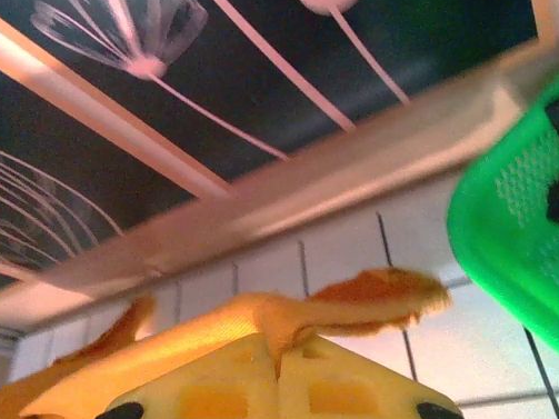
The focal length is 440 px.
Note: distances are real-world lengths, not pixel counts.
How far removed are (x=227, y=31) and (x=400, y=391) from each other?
0.297 m

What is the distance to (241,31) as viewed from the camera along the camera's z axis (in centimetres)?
31.4

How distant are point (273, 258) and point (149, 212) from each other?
0.158 m

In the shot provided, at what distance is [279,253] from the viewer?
0.540 m

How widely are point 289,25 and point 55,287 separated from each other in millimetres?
555

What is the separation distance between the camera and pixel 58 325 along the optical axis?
73.9 centimetres

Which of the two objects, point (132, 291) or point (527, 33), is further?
point (132, 291)

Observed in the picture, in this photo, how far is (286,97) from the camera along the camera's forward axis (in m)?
0.371

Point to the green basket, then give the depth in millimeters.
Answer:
(513,225), 357 millimeters

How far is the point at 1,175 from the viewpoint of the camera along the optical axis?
17.01 inches

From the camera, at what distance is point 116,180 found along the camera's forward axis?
17.78 inches

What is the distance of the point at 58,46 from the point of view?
312 millimetres

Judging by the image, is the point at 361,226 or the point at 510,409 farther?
the point at 361,226

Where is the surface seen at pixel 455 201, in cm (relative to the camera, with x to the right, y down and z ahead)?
(13.6, -0.6, 34.2)

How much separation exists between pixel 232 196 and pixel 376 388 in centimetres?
42.8

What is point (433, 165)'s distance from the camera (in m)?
0.454

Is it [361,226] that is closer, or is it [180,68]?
[180,68]

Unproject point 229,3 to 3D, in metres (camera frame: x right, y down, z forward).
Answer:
(-0.034, -0.141, 0.294)
